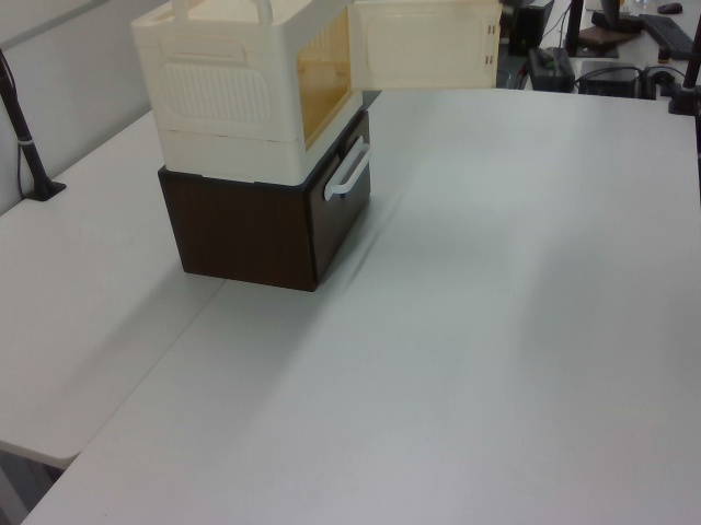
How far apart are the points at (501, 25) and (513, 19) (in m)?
0.022
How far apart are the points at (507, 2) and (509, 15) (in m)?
0.031
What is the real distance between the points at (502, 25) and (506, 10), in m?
0.029
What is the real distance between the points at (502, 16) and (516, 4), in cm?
4.3
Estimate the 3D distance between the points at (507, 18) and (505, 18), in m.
0.004
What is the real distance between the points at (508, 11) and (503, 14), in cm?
0.9
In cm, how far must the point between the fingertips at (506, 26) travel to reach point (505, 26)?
0.7
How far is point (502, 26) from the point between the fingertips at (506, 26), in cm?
0.9
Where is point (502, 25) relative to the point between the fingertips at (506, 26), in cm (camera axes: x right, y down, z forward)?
-0.8, 0.0, -0.5
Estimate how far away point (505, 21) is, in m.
1.053
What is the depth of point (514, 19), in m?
1.050
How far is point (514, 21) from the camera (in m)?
1.056
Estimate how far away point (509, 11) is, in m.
1.039
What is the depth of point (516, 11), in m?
1.043
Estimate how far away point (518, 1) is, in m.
1.025
